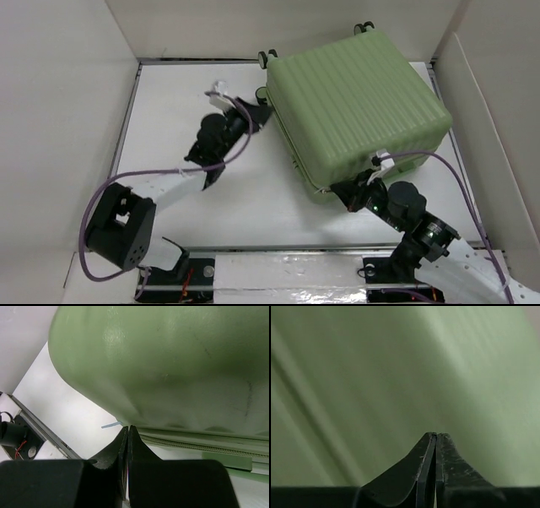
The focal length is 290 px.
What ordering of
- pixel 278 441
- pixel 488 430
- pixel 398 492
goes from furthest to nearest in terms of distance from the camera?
pixel 278 441, pixel 488 430, pixel 398 492

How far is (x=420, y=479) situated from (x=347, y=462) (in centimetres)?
18.0

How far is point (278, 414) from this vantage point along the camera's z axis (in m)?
0.274

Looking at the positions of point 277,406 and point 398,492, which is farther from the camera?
point 277,406

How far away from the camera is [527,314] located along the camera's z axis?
731mm

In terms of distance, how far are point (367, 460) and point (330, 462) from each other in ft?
0.124

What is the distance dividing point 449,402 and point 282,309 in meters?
0.158

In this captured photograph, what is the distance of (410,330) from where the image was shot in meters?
0.215

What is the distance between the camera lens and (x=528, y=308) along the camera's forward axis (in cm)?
72.9

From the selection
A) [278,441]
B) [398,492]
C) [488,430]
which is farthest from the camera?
[278,441]

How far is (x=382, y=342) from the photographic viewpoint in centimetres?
22.3

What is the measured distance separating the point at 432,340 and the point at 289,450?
0.546 ft

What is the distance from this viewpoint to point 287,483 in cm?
29.4

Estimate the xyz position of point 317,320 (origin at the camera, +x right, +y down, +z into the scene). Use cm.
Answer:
(-6.9, -6.8, 24.2)

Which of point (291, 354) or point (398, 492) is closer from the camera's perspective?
point (398, 492)

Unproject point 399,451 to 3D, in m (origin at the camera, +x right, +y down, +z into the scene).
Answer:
(-0.004, 0.036, 0.238)

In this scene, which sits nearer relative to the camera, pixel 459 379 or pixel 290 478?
pixel 459 379

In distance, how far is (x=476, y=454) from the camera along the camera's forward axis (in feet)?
0.705

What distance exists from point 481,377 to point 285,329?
168mm

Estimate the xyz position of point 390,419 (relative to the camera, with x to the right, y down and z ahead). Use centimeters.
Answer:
(-1.1, 1.0, 23.5)

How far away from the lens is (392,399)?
0.230m

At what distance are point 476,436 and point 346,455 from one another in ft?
0.369

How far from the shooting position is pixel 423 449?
11.5cm
